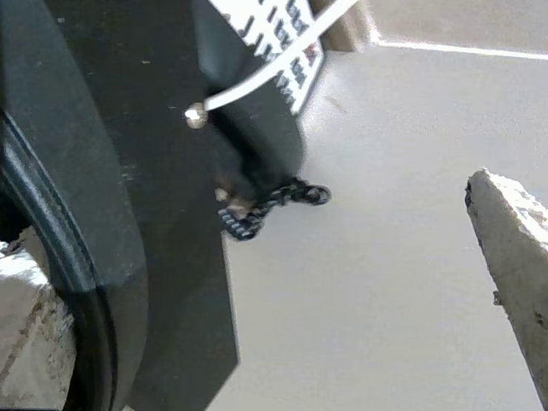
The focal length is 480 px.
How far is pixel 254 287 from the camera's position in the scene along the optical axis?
0.401 metres

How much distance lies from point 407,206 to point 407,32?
159mm

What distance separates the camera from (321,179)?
0.408m

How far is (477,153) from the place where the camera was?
1.180 feet

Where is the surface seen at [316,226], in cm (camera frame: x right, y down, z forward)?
(3.5, 1.8, 39.4)

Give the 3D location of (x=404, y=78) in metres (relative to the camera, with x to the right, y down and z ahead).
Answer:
(0.110, -0.108, 0.409)

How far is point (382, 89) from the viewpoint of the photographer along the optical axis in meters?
0.414

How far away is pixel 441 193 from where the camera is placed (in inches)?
14.12

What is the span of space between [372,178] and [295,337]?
5.54 inches

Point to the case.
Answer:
[161,168]

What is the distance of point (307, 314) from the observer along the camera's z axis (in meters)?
0.375

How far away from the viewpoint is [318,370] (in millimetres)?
357

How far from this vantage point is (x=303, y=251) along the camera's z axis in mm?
393

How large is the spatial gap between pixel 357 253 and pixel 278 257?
0.223 ft

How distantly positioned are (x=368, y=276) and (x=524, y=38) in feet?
0.696
